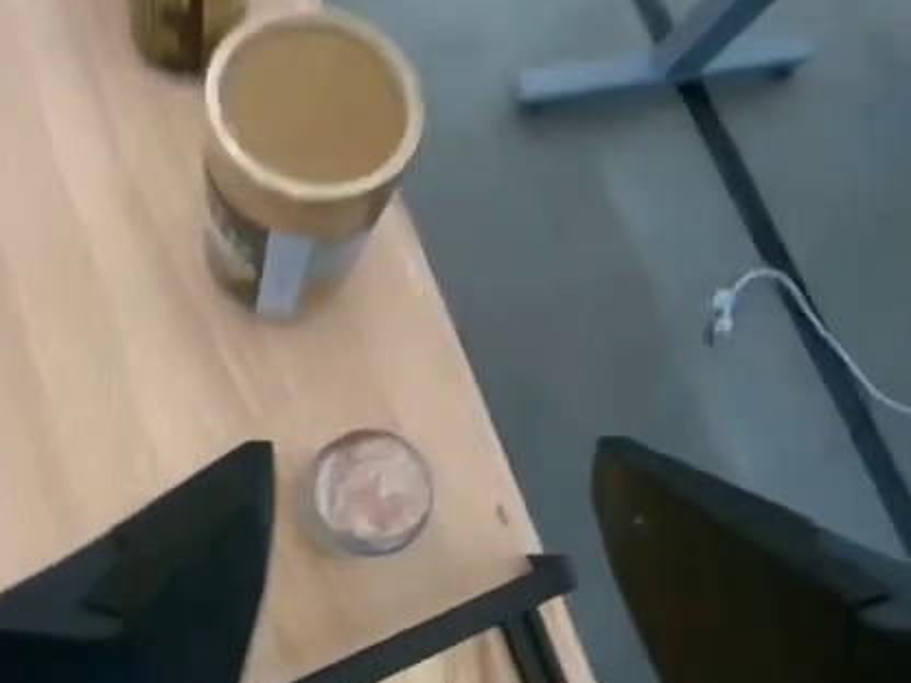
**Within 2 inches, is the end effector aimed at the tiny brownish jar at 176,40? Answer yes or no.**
no

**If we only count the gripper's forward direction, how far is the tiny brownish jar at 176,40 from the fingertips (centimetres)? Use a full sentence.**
Along the gripper's pointing direction, the tiny brownish jar at 176,40 lies ahead of the fingertips by 20.9 centimetres.

